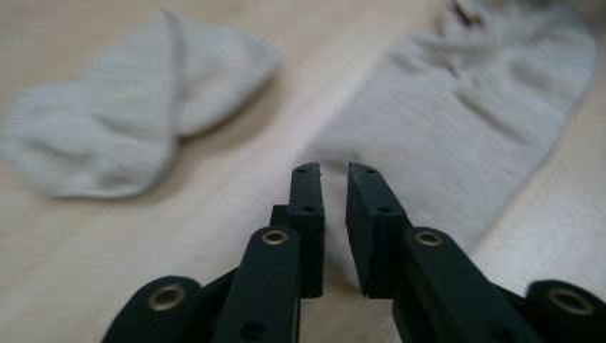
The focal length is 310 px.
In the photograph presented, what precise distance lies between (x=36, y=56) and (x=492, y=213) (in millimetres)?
239

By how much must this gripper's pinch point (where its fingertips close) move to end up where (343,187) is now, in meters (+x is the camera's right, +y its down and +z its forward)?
(0.006, -0.001, 0.006)

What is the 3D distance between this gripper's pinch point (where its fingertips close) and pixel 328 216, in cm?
0.9

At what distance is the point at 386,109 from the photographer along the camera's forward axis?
0.14m

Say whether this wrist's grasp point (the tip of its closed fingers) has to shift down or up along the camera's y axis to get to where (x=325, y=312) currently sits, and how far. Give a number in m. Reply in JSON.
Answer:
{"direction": "down", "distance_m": 0.043}

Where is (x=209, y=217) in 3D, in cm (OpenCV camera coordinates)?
(-3.8, 1.9, 12.7)

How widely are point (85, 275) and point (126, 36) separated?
0.13 meters

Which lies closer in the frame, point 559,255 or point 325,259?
point 325,259

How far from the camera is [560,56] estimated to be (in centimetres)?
16.1

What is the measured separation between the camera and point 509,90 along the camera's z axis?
0.15 m

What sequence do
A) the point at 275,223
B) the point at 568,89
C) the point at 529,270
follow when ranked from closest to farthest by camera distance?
the point at 275,223, the point at 529,270, the point at 568,89

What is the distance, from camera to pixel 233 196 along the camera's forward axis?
0.13 m

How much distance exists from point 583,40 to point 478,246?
13.8 cm

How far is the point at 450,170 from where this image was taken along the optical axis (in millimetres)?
122

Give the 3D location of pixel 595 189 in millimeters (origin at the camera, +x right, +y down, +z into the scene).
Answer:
(126, 8, 133)

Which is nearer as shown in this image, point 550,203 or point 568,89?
point 550,203

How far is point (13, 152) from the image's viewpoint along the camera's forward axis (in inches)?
5.52

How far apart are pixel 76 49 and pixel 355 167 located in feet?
0.56

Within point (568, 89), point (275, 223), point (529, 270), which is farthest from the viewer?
point (568, 89)

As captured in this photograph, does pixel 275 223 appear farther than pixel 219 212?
No

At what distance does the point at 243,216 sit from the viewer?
12.7 cm

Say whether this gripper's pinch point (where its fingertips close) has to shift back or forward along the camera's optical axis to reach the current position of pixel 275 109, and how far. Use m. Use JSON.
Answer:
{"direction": "forward", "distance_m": 0.037}

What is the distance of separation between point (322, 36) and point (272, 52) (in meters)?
0.03

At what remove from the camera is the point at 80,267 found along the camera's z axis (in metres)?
0.12

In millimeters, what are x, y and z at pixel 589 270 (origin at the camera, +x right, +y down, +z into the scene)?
(110, 38, 118)

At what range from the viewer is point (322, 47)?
169mm
